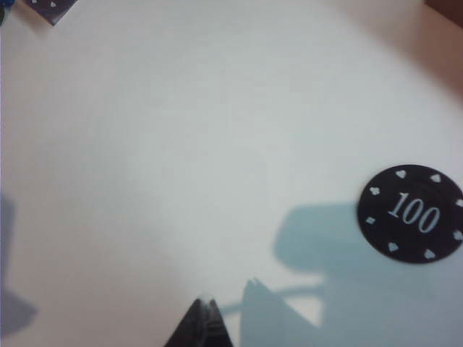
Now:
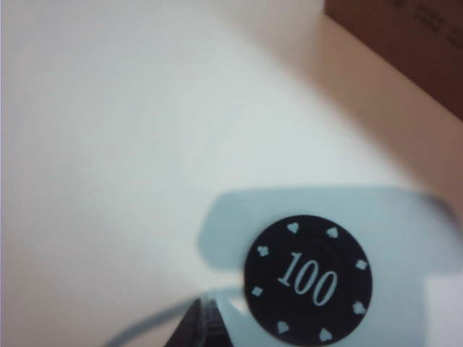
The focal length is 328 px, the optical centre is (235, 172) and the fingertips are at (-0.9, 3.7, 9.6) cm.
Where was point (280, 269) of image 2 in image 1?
[390, 204]
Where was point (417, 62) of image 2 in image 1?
out of view
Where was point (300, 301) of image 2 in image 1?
[407, 229]
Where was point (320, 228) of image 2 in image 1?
[425, 175]
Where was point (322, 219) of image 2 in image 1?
[426, 167]
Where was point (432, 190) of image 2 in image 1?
out of view
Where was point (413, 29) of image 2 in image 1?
out of view
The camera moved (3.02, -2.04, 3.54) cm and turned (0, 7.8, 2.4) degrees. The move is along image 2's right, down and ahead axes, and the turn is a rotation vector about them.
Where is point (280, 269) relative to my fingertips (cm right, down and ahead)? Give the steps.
Match in image 1: (390, 204)
Lens distortion: small
With the camera's turn undone = (390, 204) rotated by (0, -7.8, -2.4) degrees = (340, 197)
Shift in y = 197 - 269 = -72 px
Pixels from centre = 197 - 172 = 25 px
Depth = (focal length · move down - pixels from centre · move ahead) / shift = (328 · (-2.04) - 25 · 3.54) / (-72) = (-669.12 - 88.5) / (-72) = -757.62 / (-72) = 10.5 cm
Right of the camera = (x - centre x) · depth / focal length = (280 - 235) · 10.5 / 328 = 1.4 cm
Down from the camera = (y - centre y) · depth / focal length = (269 - 172) · 10.5 / 328 = 3.1 cm
From the fingertips = (right, down, depth) - fingertips = (1.4, 3.1, 10.5) - (-0.9, 3.7, 9.6) = (2.3, -0.6, 0.9) cm
Would closing now pinch that exact spot? maybe
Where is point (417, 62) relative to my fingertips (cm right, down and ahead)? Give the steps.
Match in image 1: out of view, so can't triangulate
Depth by eye ≈ 10.9 cm
Right of the camera = (x - centre x) · depth / focal length = (417 - 235) · 10.9 / 328 = 6.0 cm
Down from the camera = (y - centre y) · depth / focal length = (62 - 172) · 10.9 / 328 = -3.7 cm
From the fingertips = (right, down, depth) - fingertips = (6.0, -3.7, 10.9) - (-0.9, 3.7, 9.6) = (6.9, -7.4, 1.3) cm
Would closing now pinch that exact spot? no
